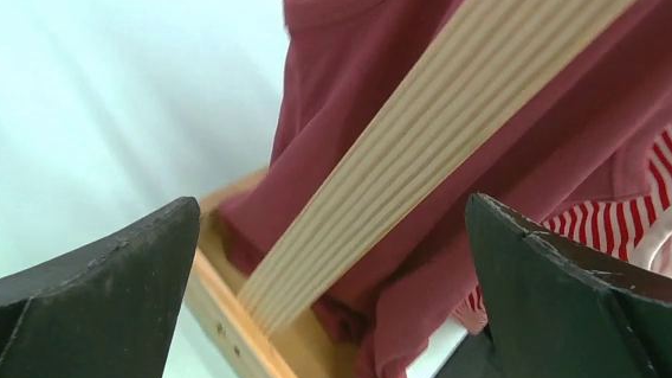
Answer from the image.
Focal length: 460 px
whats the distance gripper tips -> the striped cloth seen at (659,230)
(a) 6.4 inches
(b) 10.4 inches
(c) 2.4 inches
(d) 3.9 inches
(b) 10.4 inches
